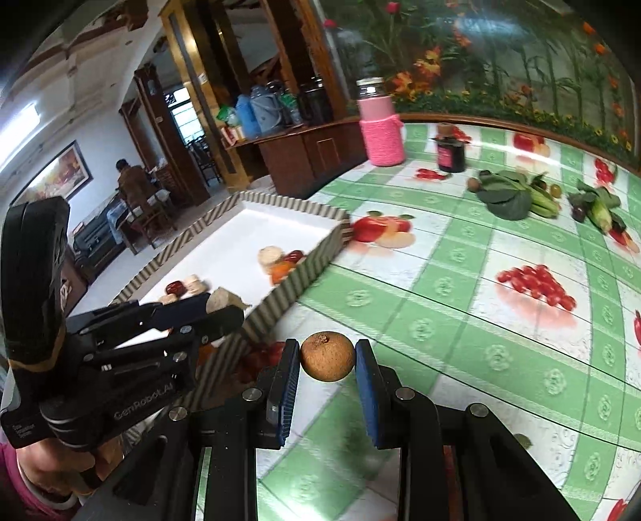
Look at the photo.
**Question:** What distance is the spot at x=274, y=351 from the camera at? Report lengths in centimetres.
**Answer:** 21.1 cm or so.

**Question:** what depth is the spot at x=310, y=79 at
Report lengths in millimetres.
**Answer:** The depth is 1180 mm.

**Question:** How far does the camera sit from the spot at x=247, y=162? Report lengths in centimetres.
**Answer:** 186.8 cm, roughly.

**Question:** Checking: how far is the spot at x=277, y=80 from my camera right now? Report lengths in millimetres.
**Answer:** That's 1308 mm.

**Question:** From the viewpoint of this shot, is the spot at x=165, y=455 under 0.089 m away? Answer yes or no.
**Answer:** Yes.

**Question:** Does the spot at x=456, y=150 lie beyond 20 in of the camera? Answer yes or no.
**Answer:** No.

